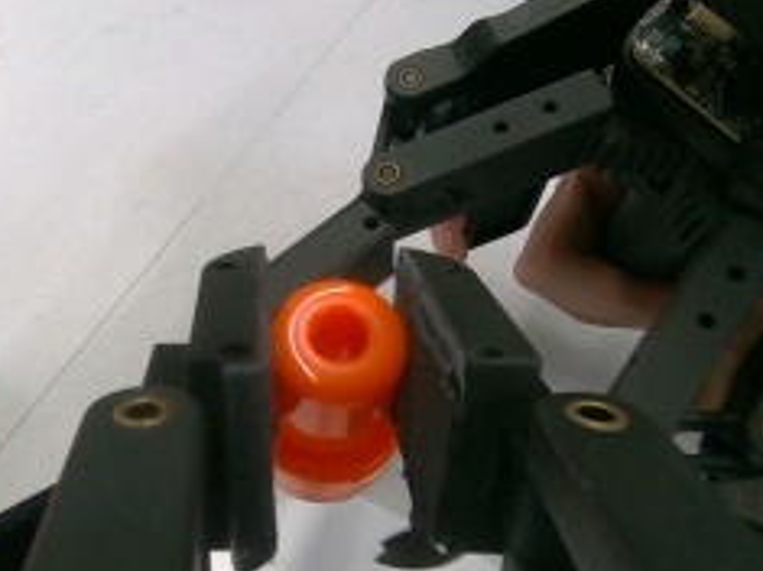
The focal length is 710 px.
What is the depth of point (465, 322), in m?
0.091
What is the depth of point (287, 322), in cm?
10.4
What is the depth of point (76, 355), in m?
0.211
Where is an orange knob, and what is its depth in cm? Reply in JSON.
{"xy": [336, 326], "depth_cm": 10.6}
